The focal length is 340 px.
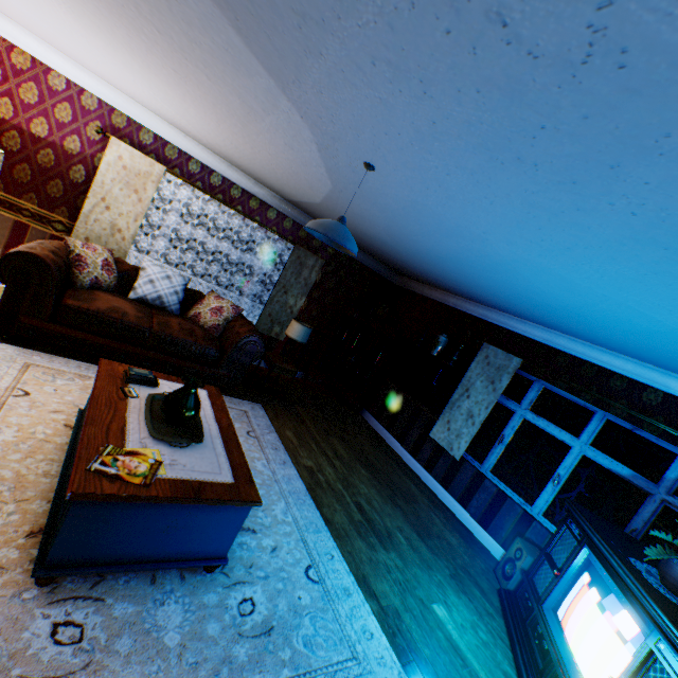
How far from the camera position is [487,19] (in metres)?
1.07

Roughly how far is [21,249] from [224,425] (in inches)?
115

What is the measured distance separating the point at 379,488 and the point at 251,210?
5.10 m

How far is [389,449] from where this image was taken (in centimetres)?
653

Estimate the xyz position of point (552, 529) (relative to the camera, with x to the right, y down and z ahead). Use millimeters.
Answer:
(2794, 2489, 4438)

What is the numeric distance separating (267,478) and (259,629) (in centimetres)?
160

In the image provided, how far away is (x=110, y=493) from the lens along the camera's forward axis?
71.7 inches

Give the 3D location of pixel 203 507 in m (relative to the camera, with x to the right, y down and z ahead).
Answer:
(-0.87, 1.08, 2.17)

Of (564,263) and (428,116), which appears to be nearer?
(428,116)

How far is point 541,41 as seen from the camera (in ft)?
3.43

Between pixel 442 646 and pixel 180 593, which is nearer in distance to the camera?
pixel 180 593

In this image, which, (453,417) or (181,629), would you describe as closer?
(181,629)

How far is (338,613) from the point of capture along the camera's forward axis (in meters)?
2.64

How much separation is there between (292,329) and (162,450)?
3670 mm

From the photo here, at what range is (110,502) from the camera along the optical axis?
1.87 metres

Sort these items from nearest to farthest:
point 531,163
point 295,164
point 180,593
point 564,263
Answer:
point 531,163, point 180,593, point 564,263, point 295,164

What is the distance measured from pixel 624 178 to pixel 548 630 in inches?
150

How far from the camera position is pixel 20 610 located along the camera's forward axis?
1.73m

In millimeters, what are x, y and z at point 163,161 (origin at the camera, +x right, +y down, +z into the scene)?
(-2703, -2736, 5227)

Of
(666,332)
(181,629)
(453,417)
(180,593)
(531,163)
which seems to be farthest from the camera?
(453,417)

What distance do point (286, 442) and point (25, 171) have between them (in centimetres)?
510

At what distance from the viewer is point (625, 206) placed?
1573 mm

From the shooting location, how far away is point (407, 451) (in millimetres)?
6418
